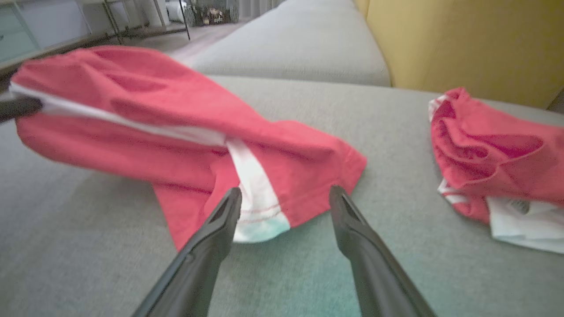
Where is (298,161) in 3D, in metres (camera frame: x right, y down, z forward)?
(0.012, -0.011, 0.165)

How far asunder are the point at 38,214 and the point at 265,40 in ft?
2.10

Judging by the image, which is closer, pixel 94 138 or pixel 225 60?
pixel 94 138

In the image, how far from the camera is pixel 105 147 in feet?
0.57

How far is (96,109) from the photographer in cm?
16.9

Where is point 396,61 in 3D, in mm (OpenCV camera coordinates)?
(301, -302, 564)

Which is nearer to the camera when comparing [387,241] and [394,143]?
[387,241]

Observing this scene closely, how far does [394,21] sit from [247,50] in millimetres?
440

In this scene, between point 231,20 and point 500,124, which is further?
point 231,20

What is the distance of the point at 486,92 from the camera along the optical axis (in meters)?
0.43

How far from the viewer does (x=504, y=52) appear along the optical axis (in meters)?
0.38

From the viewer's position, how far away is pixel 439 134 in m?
0.21

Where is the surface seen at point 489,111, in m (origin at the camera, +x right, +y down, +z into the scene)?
(0.201, -0.063, 0.204)

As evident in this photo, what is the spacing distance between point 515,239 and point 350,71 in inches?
19.26

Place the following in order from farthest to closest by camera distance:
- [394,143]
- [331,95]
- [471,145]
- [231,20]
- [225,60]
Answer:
[231,20]
[225,60]
[331,95]
[394,143]
[471,145]

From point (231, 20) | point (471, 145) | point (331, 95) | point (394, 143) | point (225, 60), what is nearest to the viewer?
point (471, 145)

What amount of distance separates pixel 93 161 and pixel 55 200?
7.4cm

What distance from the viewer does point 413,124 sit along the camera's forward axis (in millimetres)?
254

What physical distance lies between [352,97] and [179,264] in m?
0.31

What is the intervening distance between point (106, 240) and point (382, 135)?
0.894ft

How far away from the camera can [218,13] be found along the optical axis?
270.8cm

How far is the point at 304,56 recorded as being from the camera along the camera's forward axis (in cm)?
55.4

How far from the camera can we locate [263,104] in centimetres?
29.8
